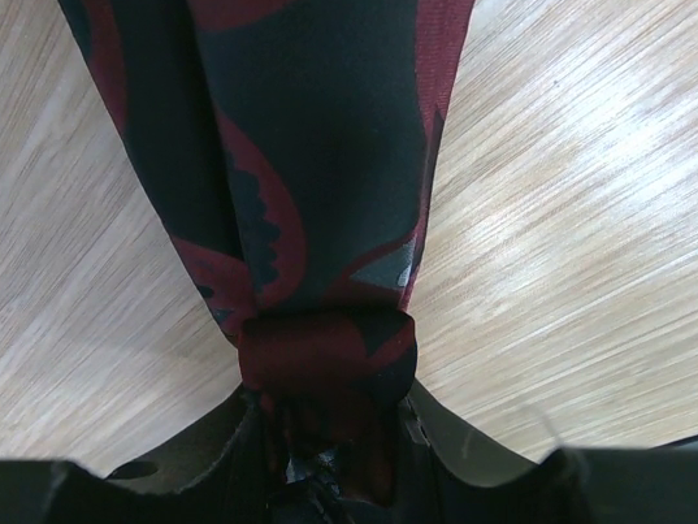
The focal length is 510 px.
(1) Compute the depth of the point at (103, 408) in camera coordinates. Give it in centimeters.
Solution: 17.3 centimeters
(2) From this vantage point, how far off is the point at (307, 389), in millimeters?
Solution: 111 millimeters
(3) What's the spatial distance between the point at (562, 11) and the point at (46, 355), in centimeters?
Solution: 14.6 centimeters
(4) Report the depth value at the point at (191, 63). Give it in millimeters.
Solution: 66 millimeters
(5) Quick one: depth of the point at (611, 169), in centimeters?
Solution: 10.3 centimeters
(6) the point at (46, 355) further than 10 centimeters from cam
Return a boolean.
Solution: true
